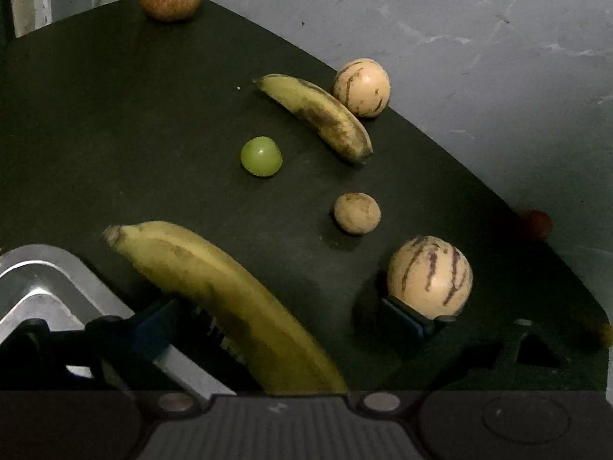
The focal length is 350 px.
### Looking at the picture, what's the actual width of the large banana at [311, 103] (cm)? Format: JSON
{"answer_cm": 2.8}

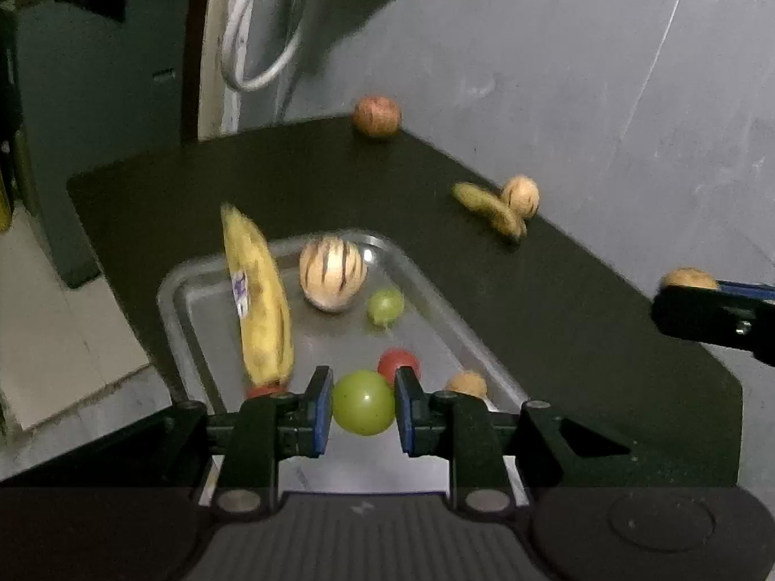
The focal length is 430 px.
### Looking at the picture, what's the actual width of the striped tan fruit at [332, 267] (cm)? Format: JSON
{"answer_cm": 4.8}

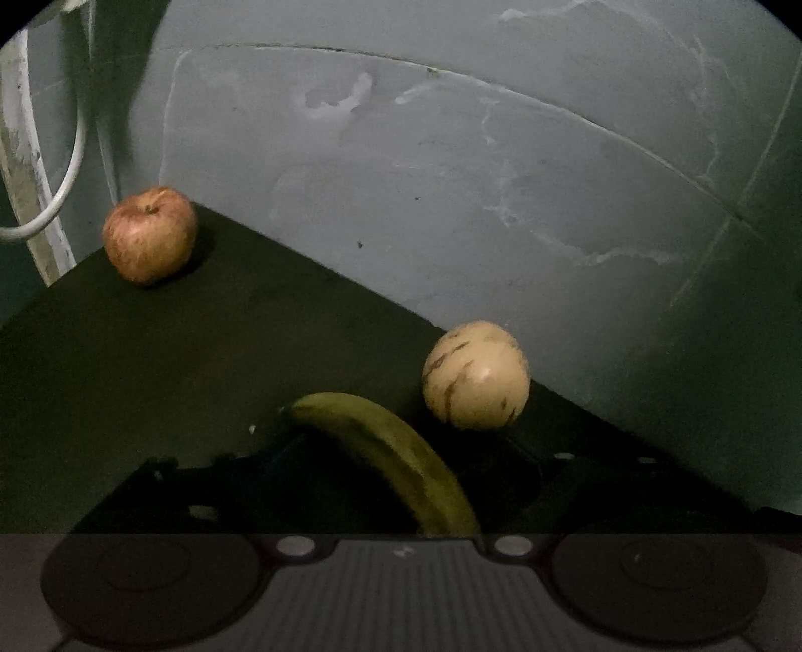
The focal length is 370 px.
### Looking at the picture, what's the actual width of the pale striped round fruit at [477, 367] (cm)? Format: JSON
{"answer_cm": 4.9}

